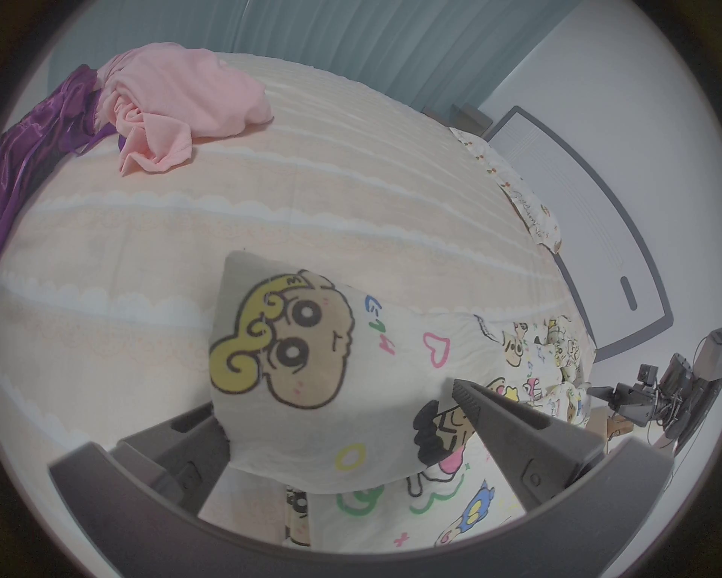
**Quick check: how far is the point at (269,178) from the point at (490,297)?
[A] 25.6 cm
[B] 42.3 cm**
[A]

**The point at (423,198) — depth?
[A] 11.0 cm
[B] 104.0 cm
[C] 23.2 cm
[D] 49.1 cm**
[C]

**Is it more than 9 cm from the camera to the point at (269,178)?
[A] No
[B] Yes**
[B]

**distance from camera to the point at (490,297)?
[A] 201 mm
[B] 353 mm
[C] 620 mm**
[A]

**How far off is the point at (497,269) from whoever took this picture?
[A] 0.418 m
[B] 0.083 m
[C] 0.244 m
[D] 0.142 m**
[C]

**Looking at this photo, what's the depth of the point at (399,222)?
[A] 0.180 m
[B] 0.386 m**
[A]

